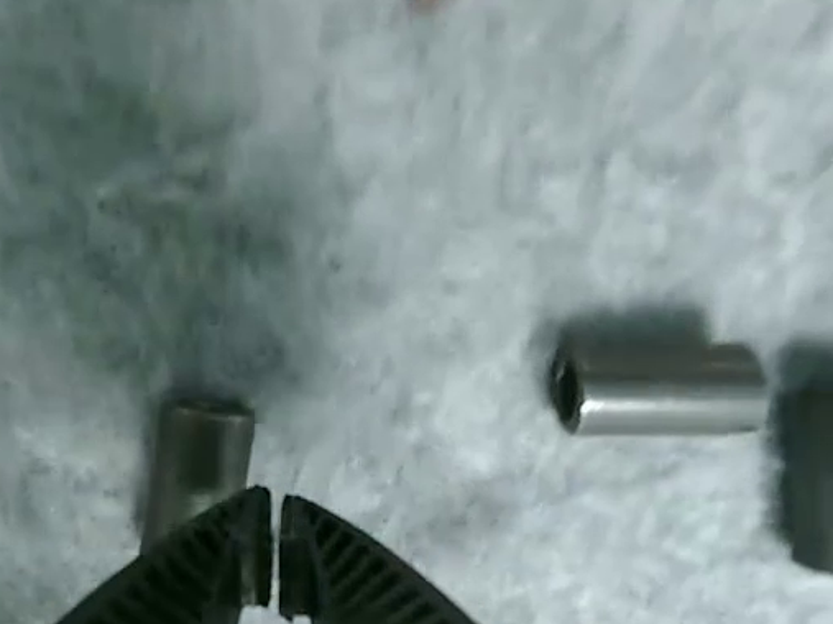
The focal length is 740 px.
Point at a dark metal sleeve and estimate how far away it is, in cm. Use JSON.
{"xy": [612, 388], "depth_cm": 13.3}
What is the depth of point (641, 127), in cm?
14.2
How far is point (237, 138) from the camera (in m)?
0.138
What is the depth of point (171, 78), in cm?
13.7
